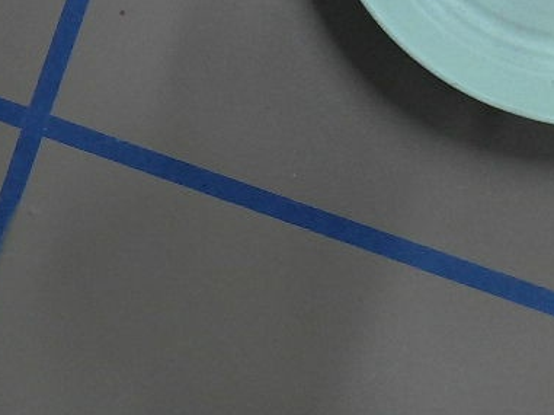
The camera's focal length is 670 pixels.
Q: Estimate how far from the lens the point at (364,181) is. I need it in inches.
A: 11 in
Q: distance camera the point at (512,172)
I need it in inches.
A: 11 in
Q: Depth to the point at (199,140), please. I need it in inches.
A: 11 in
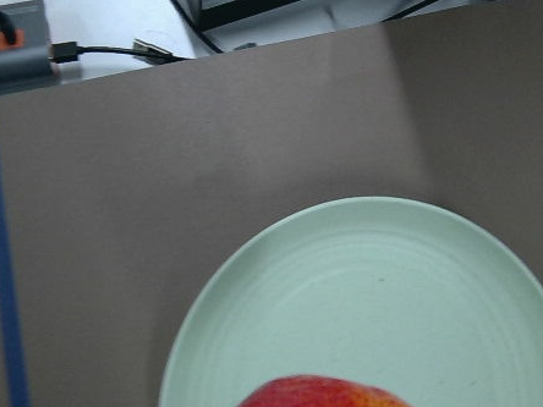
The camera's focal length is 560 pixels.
Q: Estimate how far from the lens the point at (360,303) is. I need it in inches.
A: 12 in
Q: distance camera the point at (77,229)
I need it in inches.
A: 12 in
Q: Depth to the point at (472,291), please. I need it in inches.
A: 12 in
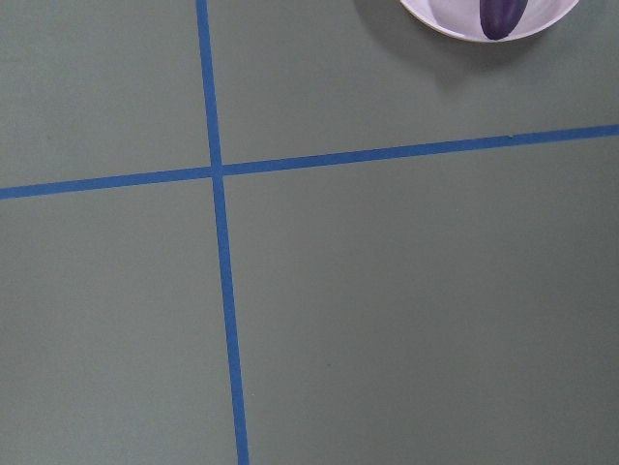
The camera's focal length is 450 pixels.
Q: Estimate how far from the lens the point at (380,437) is. I need it in inches.
A: 16 in
Q: distance camera the point at (590,115)
I need it in inches.
A: 16 in
Q: Depth to the point at (395,20), please. I need it in inches.
A: 16 in
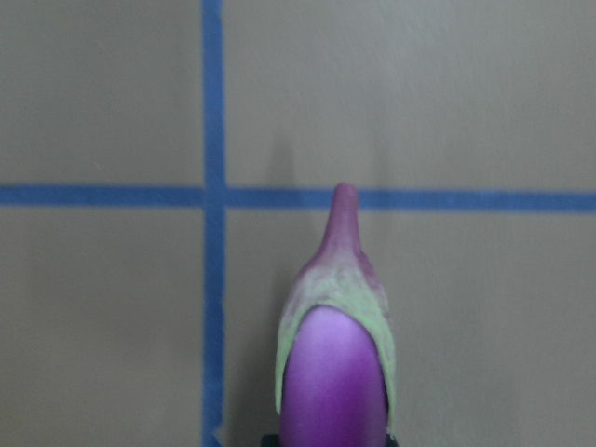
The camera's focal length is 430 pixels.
Q: Estimate how far from the lens the point at (404,51) is. I need it in inches.
A: 9 in
Q: distance camera the point at (280,230)
I need it in inches.
A: 8 in
Q: Depth to the point at (405,64), please. I need it in inches.
A: 9 in
